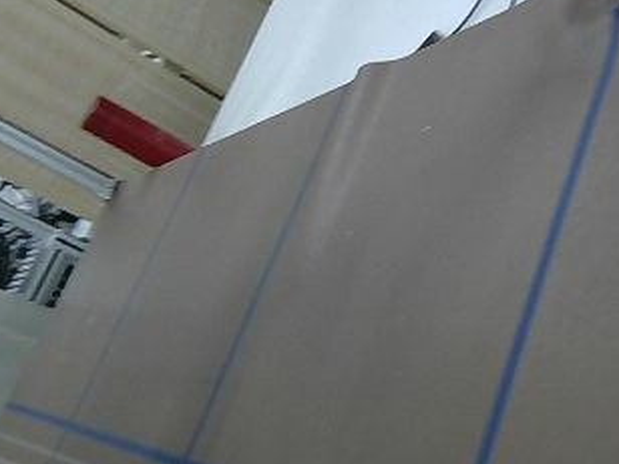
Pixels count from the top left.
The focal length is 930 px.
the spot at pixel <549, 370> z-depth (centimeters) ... 49.5
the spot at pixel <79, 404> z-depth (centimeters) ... 120.0
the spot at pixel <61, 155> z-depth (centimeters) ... 158.6
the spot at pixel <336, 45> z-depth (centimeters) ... 132.6
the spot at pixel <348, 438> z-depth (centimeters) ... 63.5
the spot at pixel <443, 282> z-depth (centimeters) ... 62.5
